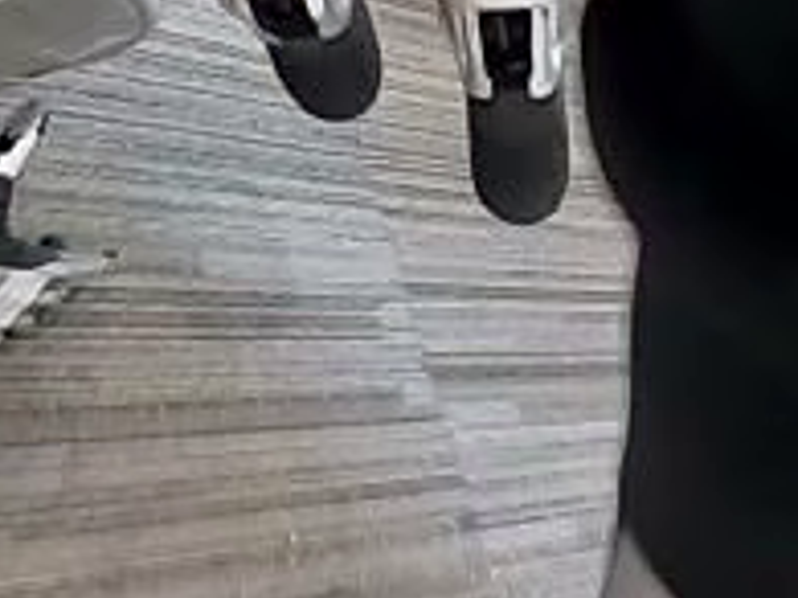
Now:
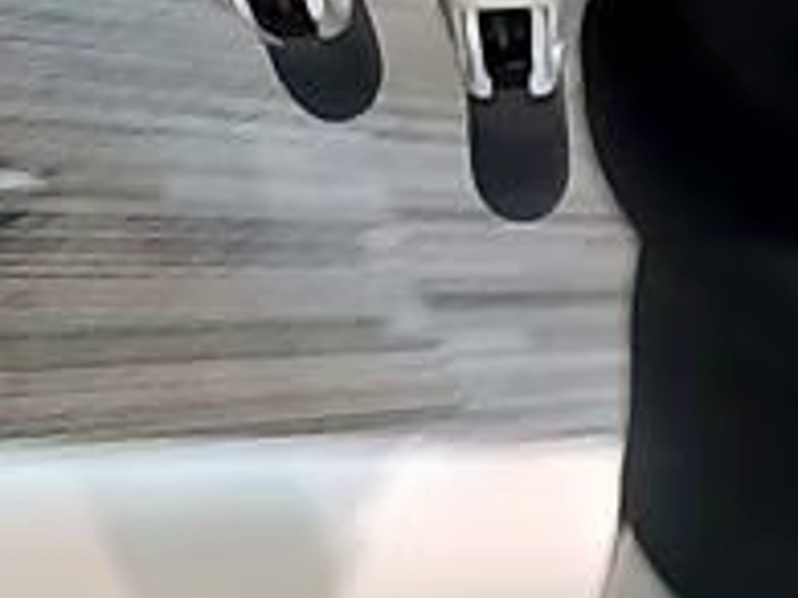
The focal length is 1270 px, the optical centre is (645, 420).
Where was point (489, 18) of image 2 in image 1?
on the gripper
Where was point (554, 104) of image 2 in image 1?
on the gripper
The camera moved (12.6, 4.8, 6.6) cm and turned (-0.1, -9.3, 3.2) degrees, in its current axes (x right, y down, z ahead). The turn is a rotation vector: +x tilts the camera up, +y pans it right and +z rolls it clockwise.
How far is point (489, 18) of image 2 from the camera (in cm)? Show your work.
Match in image 1: it moves with the camera, so can't triangulate
Depth by eye: about 16.0 cm
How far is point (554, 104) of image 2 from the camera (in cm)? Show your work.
Match in image 1: it moves with the camera, so can't triangulate
Depth by eye: about 17.0 cm
